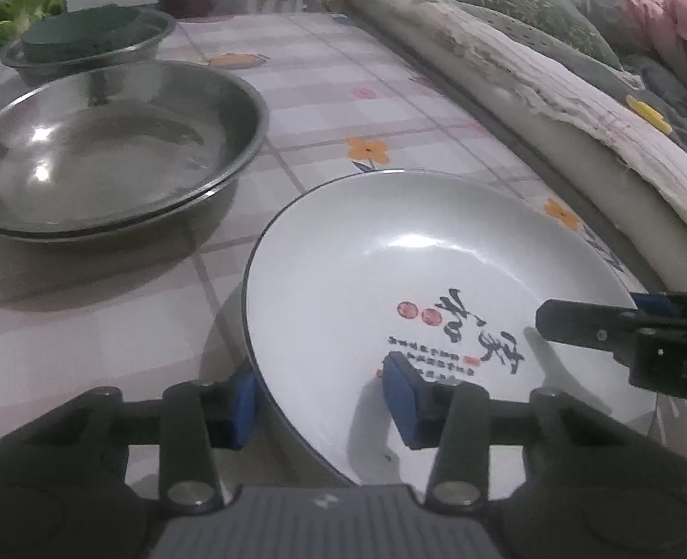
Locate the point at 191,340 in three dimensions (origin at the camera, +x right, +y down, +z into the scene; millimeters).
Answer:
(-64, 26, 181)

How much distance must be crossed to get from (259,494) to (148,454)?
0.10 m

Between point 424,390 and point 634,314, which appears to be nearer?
point 424,390

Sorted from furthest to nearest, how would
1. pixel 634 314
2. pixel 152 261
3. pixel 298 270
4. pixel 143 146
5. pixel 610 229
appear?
pixel 610 229, pixel 143 146, pixel 152 261, pixel 298 270, pixel 634 314

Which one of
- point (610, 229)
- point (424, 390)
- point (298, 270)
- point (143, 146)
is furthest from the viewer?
point (610, 229)

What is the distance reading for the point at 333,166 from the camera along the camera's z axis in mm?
285

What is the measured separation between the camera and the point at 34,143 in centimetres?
23.6

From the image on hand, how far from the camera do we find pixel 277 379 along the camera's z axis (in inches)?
5.67

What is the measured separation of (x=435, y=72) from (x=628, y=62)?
0.42 m

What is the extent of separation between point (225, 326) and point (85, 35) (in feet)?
0.96

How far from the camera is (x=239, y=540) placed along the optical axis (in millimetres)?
51

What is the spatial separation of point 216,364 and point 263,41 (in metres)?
0.40

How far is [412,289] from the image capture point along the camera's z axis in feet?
0.68

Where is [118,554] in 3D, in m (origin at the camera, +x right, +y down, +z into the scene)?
(-0.028, 0.036, 0.045)

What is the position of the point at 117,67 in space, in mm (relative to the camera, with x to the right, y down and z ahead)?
(-161, -150, 266)

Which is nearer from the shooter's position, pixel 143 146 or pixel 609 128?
pixel 143 146

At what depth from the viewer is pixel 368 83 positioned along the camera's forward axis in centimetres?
39.1

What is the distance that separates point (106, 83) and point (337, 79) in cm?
21.0

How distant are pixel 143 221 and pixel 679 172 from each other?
366 mm

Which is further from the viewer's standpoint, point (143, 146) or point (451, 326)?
point (143, 146)

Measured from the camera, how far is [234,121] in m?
0.26

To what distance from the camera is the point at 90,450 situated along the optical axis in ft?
0.22

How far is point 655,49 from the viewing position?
0.56 m
